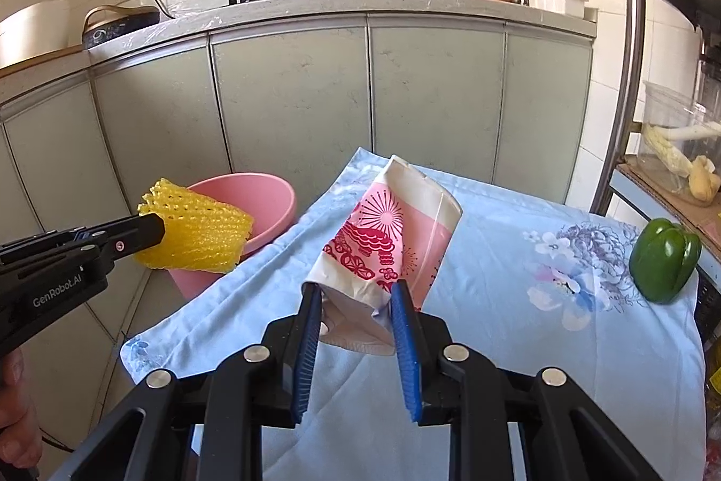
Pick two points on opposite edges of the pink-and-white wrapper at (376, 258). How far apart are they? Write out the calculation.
Real span ≈ 4.8 cm
Opposite edges: (336, 234), (428, 289)
Apparent span = √((428 − 336)² + (289 − 234)²) = 107 px
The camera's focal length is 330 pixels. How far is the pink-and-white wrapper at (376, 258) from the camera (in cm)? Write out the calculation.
Depth = focal length × real span ÷ apparent span = 330 × 4.8 ÷ 107 = 14.8 cm
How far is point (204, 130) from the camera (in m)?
0.799
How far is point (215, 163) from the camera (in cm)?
85.3
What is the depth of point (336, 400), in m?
0.214
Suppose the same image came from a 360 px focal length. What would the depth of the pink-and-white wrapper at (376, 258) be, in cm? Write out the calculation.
Depth = focal length × real span ÷ apparent span = 360 × 4.8 ÷ 107 = 16.1 cm
